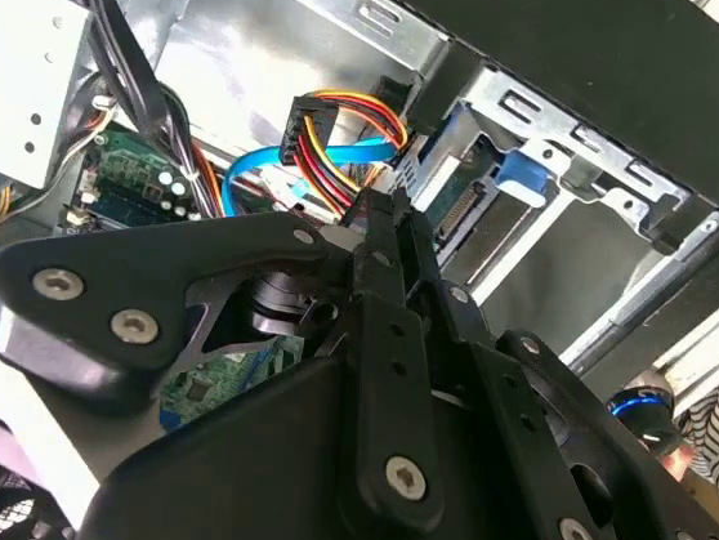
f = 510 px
From this vantage point, how far off is pixel (679,63)?
A) 4 cm
B) 22 cm
C) 13 cm
D) 8 cm
Answer:
C
From this vantage point, how far off is pixel (246,331)?
A) 11 cm
B) 7 cm
Answer:
A
Depth-wise, how much farther is pixel (463,376) than pixel (181,344)? Round it.
Answer:
3 cm
Tell me which of pixel (169,352) and pixel (54,86) sits nearer to the lens.
A) pixel (54,86)
B) pixel (169,352)
Answer:
B
Pixel (473,97) is how far from pixel (679,63)?
A) 10 cm
B) 5 cm
C) 19 cm
Answer:
B
I want to know how far pixel (473,97) is from the camera.
A) 26 cm
B) 14 cm
Answer:
B
In the actual world, pixel (54,86) is how far from pixel (181,344)?
A) 4 cm
B) 7 cm
C) 11 cm
D) 2 cm
Answer:
C
